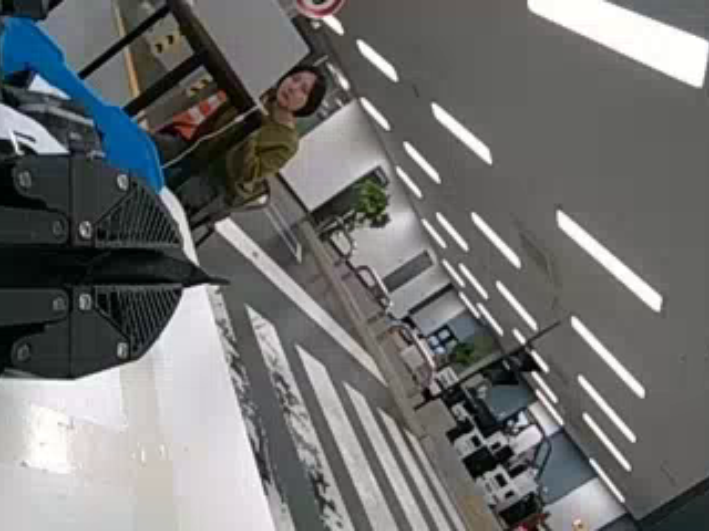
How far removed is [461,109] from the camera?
5.57 m

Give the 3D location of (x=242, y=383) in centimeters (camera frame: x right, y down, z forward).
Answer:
(-60.9, 64.3, 258.4)

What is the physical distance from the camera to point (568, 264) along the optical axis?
547.0cm

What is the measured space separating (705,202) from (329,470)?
2769 mm

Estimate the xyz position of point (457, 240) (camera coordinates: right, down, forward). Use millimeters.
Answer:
(1655, -413, 7884)

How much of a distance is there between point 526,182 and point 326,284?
121.82 inches

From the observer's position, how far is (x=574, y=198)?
14.411 ft

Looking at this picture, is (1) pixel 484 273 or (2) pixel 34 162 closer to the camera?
(2) pixel 34 162

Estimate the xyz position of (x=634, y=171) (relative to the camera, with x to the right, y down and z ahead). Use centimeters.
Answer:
(192.1, -64.8, 337.9)

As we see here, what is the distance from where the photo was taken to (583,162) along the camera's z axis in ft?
12.82

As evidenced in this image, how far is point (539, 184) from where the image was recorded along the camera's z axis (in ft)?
16.01

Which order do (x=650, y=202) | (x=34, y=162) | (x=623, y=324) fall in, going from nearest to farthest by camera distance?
1. (x=34, y=162)
2. (x=650, y=202)
3. (x=623, y=324)

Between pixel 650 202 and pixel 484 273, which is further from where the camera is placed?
pixel 484 273

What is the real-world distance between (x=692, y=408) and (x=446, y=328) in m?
3.82

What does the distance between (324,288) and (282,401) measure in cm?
394.1

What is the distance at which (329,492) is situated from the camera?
8.925 feet

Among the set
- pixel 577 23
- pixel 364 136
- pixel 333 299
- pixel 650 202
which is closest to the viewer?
pixel 577 23

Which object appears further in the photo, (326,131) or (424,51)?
(326,131)

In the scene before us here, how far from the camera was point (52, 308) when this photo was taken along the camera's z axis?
5.82 inches

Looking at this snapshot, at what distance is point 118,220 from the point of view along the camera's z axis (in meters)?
0.18

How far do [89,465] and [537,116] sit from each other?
14.473 feet

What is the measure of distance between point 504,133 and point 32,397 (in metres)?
5.13

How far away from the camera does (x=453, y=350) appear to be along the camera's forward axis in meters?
7.99
